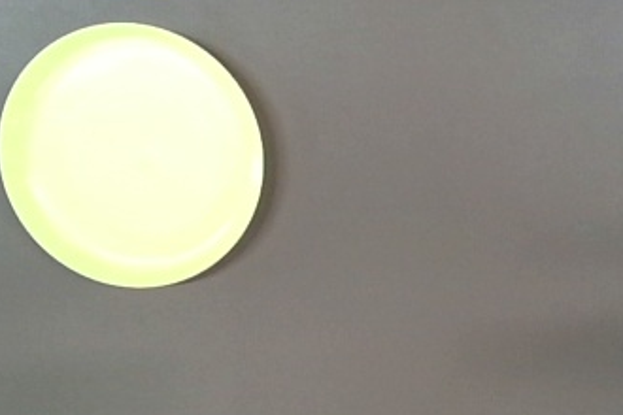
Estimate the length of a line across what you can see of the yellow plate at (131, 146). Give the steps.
Physical size ≈ 18.6 cm
Edges: (131, 23), (131, 285)
Size in the image = 285 − 23 = 262 px
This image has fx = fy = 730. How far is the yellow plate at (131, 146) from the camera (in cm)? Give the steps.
Distance from the camera = focal length × physical size / size in the image = 730 × 18.6 / 262 = 51.8 cm
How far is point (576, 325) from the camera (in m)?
0.552
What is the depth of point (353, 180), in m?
0.531
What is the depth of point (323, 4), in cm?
50.7
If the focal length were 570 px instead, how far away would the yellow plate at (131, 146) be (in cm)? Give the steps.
Distance from the camera = focal length × physical size / size in the image = 570 × 18.6 / 262 = 40.5 cm
